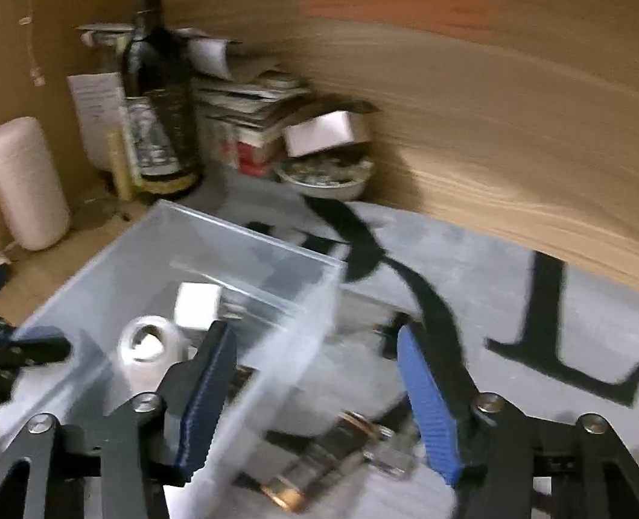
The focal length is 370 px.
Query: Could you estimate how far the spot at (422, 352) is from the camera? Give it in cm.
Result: 9.9 centimeters.
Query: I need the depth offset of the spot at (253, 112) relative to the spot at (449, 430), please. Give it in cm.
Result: 28.3 centimeters.
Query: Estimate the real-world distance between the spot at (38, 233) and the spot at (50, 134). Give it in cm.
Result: 13.4 centimeters.
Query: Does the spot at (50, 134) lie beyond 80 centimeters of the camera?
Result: No.
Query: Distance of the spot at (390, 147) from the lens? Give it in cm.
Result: 42.8 centimeters.
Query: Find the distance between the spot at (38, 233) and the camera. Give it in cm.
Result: 34.9 centimeters.
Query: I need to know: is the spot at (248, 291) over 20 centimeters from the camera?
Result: Yes.
